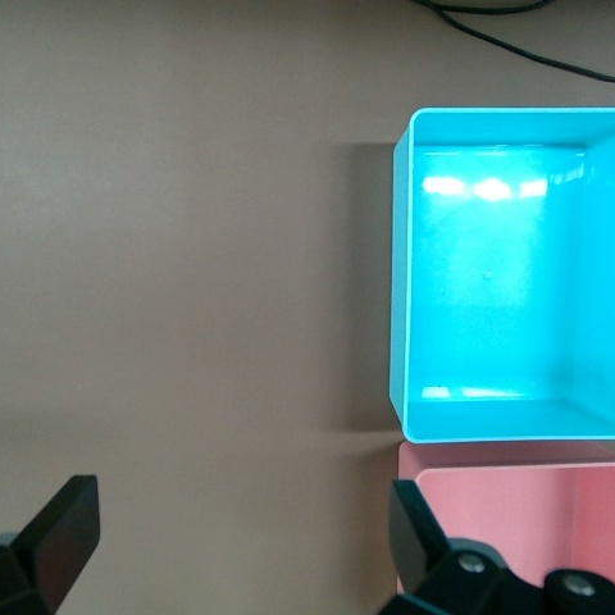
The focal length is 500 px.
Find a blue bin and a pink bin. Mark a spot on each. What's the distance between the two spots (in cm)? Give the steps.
Blue bin: pixel (524, 217), depth ≈ 56.4 cm
Pink bin: pixel (555, 505), depth ≈ 60.3 cm
Offset in the image plane ≈ 35.1 cm
Depth offset = 60.3 - 56.4 = 3.9 cm
Distance = sqrt(offset in the image plane^2 + depth offset^2) = sqrt(35.1^2 + 3.9^2) = 35.3 cm
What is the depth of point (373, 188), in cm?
55.6
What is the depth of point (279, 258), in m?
0.563
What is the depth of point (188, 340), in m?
0.572
